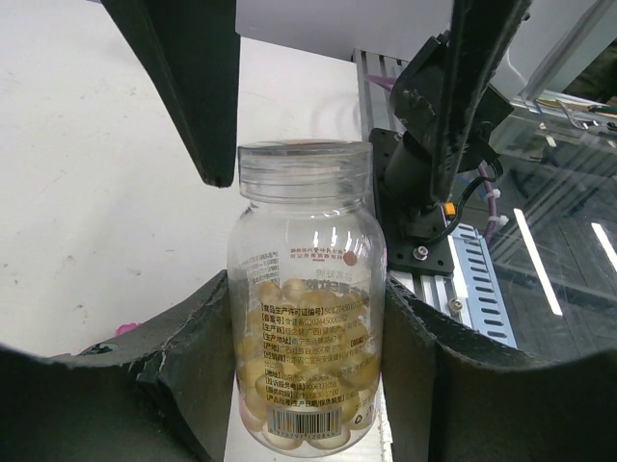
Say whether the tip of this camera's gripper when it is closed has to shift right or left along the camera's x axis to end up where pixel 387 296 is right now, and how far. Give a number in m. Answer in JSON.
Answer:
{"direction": "right", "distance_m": 0.025}

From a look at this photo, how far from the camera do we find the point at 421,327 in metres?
0.088

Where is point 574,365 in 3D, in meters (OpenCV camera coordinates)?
(0.028, 0.014, 0.039)

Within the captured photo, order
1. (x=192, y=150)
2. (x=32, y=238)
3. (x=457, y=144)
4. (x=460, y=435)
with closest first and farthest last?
1. (x=460, y=435)
2. (x=457, y=144)
3. (x=192, y=150)
4. (x=32, y=238)

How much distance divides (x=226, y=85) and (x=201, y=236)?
202 mm

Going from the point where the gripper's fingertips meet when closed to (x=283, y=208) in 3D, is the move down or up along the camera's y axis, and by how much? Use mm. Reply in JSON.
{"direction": "up", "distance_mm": 25}

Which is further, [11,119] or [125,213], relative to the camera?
[11,119]

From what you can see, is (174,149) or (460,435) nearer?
(460,435)

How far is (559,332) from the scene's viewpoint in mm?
335

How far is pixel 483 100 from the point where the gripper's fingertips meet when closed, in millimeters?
209

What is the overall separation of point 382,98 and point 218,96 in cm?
43.1

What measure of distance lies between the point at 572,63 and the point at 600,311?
0.444 meters

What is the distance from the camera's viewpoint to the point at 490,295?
343 mm

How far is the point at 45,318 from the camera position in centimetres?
24.8

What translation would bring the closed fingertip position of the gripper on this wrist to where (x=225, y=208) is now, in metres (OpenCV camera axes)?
(-0.075, -0.042, 0.187)

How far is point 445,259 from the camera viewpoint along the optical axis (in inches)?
13.81

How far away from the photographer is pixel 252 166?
0.100m

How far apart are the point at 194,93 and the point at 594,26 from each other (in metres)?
0.657

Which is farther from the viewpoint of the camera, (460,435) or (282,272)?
(282,272)

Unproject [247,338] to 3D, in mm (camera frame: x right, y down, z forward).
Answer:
(-18, 31, 111)

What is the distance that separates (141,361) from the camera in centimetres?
6.2

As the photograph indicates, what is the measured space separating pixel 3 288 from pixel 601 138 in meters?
0.764

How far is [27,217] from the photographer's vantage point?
28.9cm

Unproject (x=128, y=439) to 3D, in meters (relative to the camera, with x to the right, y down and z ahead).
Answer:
(-0.030, 0.034, 0.062)

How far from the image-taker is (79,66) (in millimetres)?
413

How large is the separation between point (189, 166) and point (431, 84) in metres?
0.224

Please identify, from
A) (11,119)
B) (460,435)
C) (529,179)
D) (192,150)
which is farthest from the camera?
(529,179)
